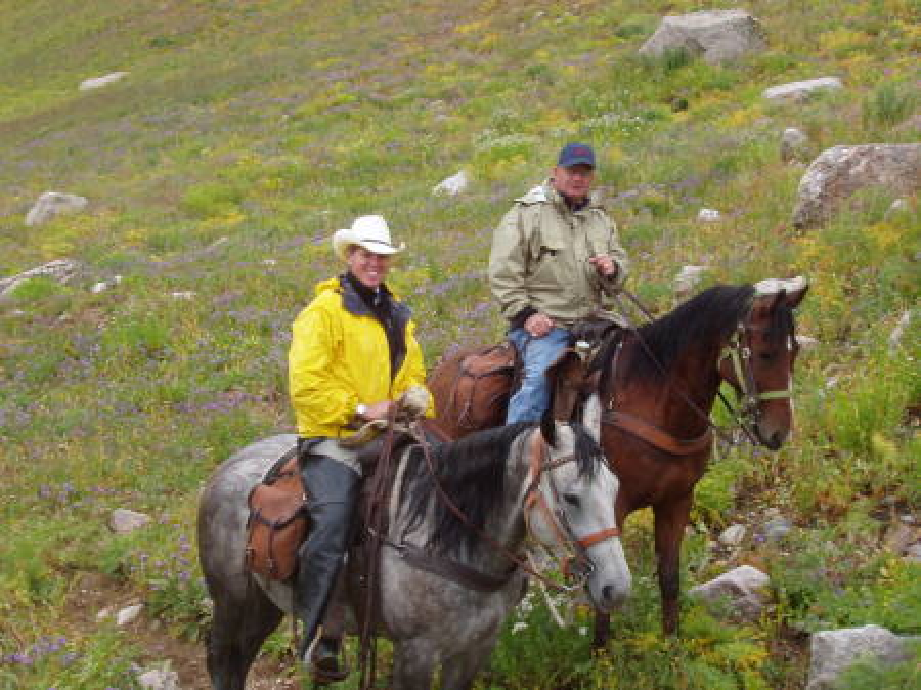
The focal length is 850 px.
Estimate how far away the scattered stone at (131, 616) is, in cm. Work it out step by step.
Endpoints: (115, 618), (143, 608)
True size ≈ 26.0 cm
Size in pixels = sqrt((143 - 115)^2 + (618 - 608)^2) = 30 px
Depth = focal length * true size / size in pixels = 850 * 26.0 / 30 = 736.7 cm
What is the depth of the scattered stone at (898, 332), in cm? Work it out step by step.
Endpoints: (909, 309), (890, 349)
True size ≈ 41.1 cm
Size in pixels = sqrt((909 - 890)^2 + (349 - 309)^2) = 44 px
Depth = focal length * true size / size in pixels = 850 * 41.1 / 44 = 794.0 cm
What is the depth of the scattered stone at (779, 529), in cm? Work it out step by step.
Endpoints: (763, 529), (791, 529)
True size ≈ 22.8 cm
Size in pixels = 791 - 763 = 28 px
Depth = focal length * true size / size in pixels = 850 * 22.8 / 28 = 692.1 cm
